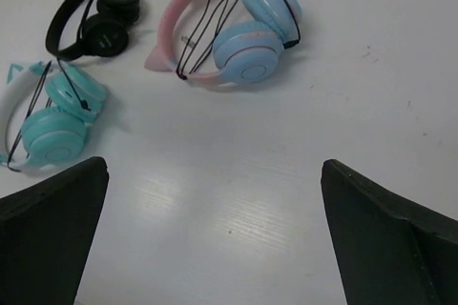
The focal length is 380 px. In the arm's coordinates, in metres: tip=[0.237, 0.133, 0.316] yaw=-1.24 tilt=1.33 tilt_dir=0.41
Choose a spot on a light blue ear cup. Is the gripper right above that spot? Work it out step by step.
Light blue ear cup: at (247, 50)
Spot straight below the gripper: (305, 250)
Offset right in the picture: about -0.041 m
Offset up in the picture: about 0.222 m
Picture right, in the arm's axes = (cos(yaw), sin(yaw)) = (cos(-1.24), sin(-1.24)) = (0.325, -0.946)
Picture up, in the arm's axes = (-sin(yaw), cos(yaw)) = (0.946, 0.325)
Move = offset right * picture right + offset up * picture up = -0.041 * (0.325, -0.946) + 0.222 * (0.946, 0.325) = (0.197, 0.111) m
Goal = tip + move = (0.237, 0.133) + (0.197, 0.111) = (0.434, 0.244) m
Distance to move = sqrt(0.197^2 + 0.111^2) = 0.226 m
Lined up (within 0.02 m)? 0.226 >= 0.02, so no
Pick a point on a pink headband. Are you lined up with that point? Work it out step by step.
Pink headband: at (162, 58)
Spot straight below the gripper: (305, 250)
Offset right in the picture: about -0.183 m
Offset up in the picture: about 0.272 m
Picture right, in the arm's axes = (cos(yaw), sin(yaw)) = (cos(-1.24), sin(-1.24)) = (0.325, -0.946)
Picture up, in the arm's axes = (-sin(yaw), cos(yaw)) = (0.946, 0.325)
Move = offset right * picture right + offset up * picture up = -0.183 * (0.325, -0.946) + 0.272 * (0.946, 0.325) = (0.198, 0.262) m
Goal = tip + move = (0.237, 0.133) + (0.198, 0.262) = (0.435, 0.395) m
Distance to move = sqrt(0.198^2 + 0.262^2) = 0.328 m
Lined up (within 0.02 m)? 0.328 >= 0.02, so no
